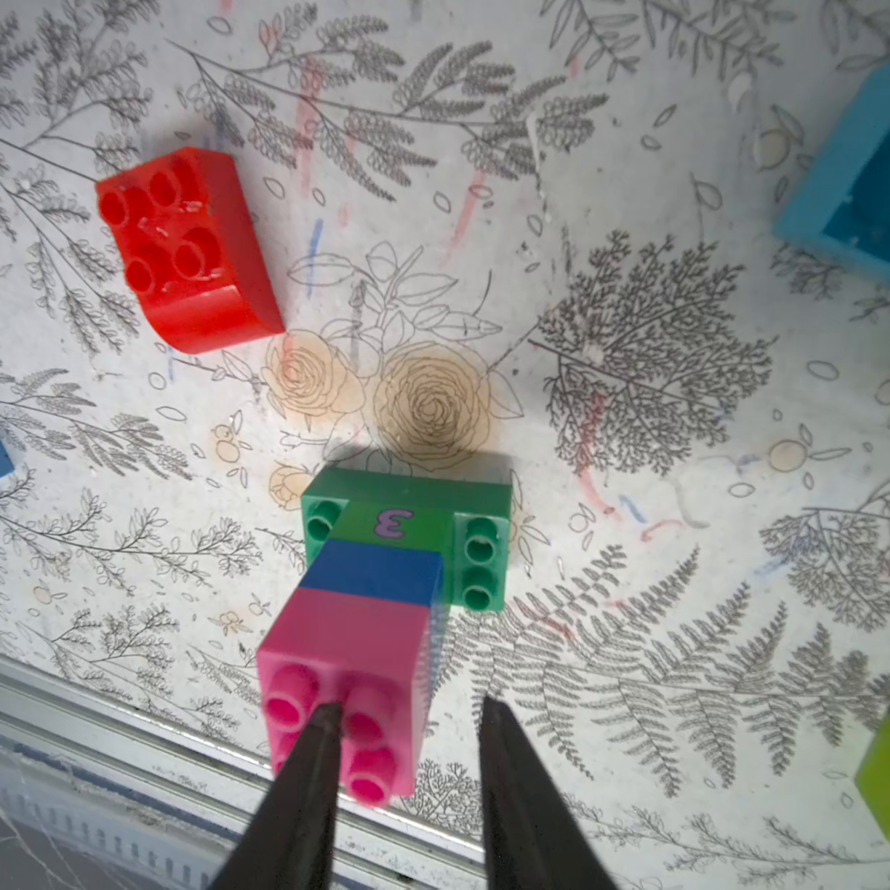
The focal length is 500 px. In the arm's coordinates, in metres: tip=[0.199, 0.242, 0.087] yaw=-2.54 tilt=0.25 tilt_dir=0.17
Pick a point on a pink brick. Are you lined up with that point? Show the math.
Pink brick: pixel (344, 655)
Where the gripper would land: (412, 729)
Error right in the picture ≈ -0.014 m
Error up in the picture ≈ 0.013 m
Picture right, in the arm's axes = (cos(yaw), sin(yaw)) = (cos(-2.54), sin(-2.54)) = (-0.824, -0.566)
Picture up, in the arm's axes = (-sin(yaw), cos(yaw)) = (0.566, -0.824)
Move = error right * picture right + error up * picture up = -0.014 * (-0.824, -0.566) + 0.013 * (0.566, -0.824) = (0.019, -0.003) m
New position = tip + move = (0.199, 0.242) + (0.019, -0.003) = (0.218, 0.239) m
Length of the move = sqrt(0.019^2 + (-0.003)^2) = 0.019 m
Lined up (within 0.02 m)? 0.019 < 0.02, so yes
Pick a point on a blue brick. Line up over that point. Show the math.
Blue brick: pixel (370, 573)
Where the gripper would land: (412, 729)
Error right in the picture ≈ -0.016 m
Error up in the picture ≈ 0.014 m
Picture right, in the arm's axes = (cos(yaw), sin(yaw)) = (cos(-2.54), sin(-2.54)) = (-0.824, -0.566)
Picture up, in the arm's axes = (-sin(yaw), cos(yaw)) = (0.566, -0.824)
Move = error right * picture right + error up * picture up = -0.016 * (-0.824, -0.566) + 0.014 * (0.566, -0.824) = (0.021, -0.002) m
New position = tip + move = (0.199, 0.242) + (0.021, -0.002) = (0.220, 0.240) m
Length of the move = sqrt(0.021^2 + (-0.002)^2) = 0.021 m
Lined up before the move (within 0.02 m)? 0.021 >= 0.02, so no
